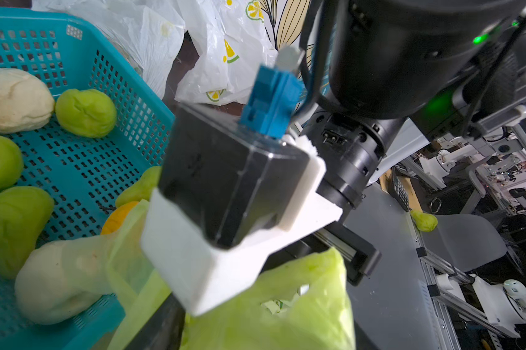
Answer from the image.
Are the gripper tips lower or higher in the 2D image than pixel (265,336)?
higher

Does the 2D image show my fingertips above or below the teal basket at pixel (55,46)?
below

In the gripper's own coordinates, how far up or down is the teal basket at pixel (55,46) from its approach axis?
up 11.0 centimetres

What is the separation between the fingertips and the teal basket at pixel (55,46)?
42.1 centimetres

